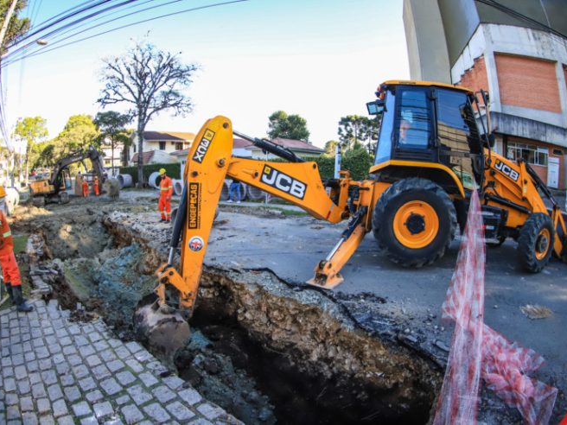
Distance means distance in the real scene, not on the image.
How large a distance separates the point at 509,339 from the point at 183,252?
139 inches

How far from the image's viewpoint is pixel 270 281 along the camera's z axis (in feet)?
17.2

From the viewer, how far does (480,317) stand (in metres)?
4.14

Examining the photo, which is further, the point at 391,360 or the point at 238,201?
the point at 238,201

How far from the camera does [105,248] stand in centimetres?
1022

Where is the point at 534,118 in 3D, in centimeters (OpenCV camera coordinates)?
(1126, -421, 1690)

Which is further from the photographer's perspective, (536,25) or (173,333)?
(536,25)

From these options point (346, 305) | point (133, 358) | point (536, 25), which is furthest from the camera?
point (536, 25)

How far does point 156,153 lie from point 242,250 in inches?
1580

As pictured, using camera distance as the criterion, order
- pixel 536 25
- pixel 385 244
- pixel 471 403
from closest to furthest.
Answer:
1. pixel 471 403
2. pixel 385 244
3. pixel 536 25

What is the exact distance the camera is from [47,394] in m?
3.12

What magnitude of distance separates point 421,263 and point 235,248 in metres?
3.45

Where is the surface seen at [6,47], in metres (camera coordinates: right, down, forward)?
(-6.86, -4.10, 9.03)

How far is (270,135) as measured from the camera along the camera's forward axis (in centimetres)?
4529

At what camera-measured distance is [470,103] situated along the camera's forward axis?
5761 mm

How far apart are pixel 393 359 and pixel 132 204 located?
1432 centimetres

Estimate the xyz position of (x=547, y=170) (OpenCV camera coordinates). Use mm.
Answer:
(12030, -1914, 17181)

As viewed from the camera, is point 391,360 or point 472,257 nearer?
point 391,360

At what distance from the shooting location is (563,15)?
57.7 feet

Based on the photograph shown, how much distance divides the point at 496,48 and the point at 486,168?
14.2 meters

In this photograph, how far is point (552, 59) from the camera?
17.0 m

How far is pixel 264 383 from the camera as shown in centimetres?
407

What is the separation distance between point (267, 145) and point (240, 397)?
287 centimetres
